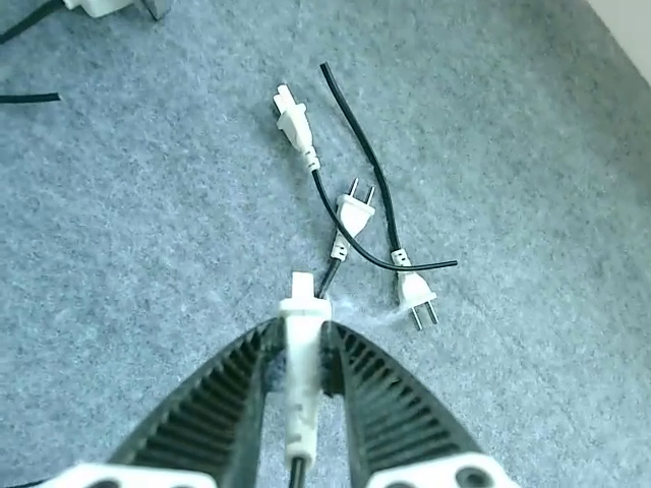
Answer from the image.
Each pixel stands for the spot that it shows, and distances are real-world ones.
The estimated distance from the spot at <626, 37> to the spot at <196, 223> is 40.2 centimeters.
The spot at <626, 37> is at a depth of 40.3 centimeters.
The extra depth of the spot at <196, 223> over the spot at <156, 427> is 16.7 centimeters.
The 3D distance between the spot at <354, 225> and the spot at <410, 55> comes to 13.0 centimeters.
